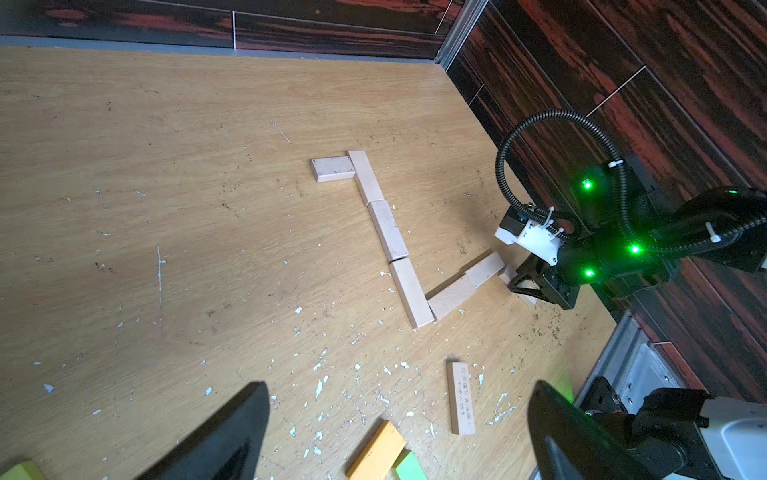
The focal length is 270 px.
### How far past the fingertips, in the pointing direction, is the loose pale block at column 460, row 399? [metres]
0.154 metres

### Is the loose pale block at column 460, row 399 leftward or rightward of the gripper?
right

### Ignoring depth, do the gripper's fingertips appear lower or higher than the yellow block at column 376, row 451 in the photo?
higher

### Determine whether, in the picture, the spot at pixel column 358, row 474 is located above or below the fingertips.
below

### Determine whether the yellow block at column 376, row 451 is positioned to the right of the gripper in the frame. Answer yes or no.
no

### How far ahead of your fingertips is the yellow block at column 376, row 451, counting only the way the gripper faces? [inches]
3.6 inches

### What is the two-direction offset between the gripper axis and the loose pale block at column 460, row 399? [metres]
right 0.085 metres, then down 0.225 metres

